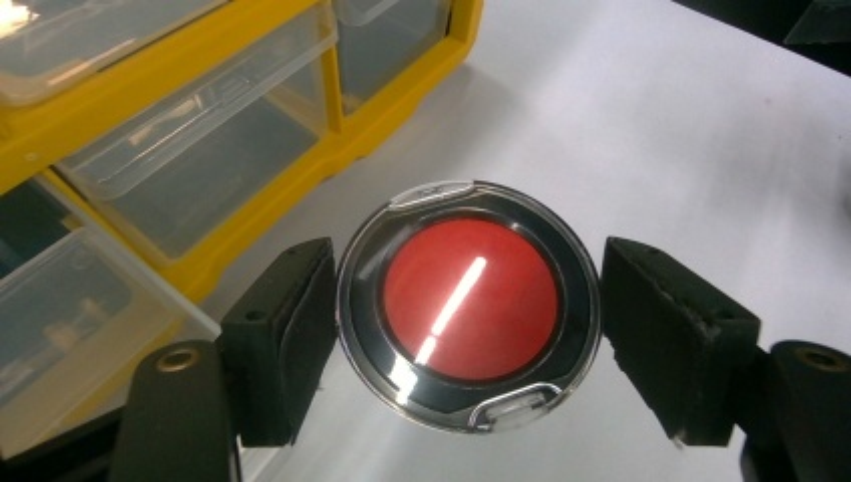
Question: Let's figure out how wide the red disc is. Report lengths in centimeters. Format: JSON
Answer: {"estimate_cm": 3.4}

Question: What's the range from the camera to the red disc (centimeters)? Format: JSON
Answer: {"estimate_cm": 8.7}

